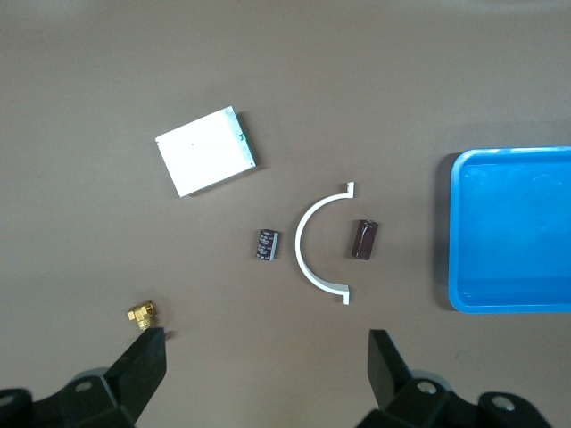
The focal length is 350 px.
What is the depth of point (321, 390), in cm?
61.2
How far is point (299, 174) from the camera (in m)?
0.571
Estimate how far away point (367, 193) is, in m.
0.571
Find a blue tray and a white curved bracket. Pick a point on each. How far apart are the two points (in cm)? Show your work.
Blue tray: at (510, 193), depth: about 56.2 cm
White curved bracket: at (335, 289), depth: about 56.8 cm
Offset in the image plane: about 32.6 cm
Depth offset = 56.8 - 56.2 = 0.6 cm
Straight-line distance = sqrt(offset in the image plane^2 + depth offset^2) = sqrt(32.6^2 + 0.6^2) = 32.6 cm
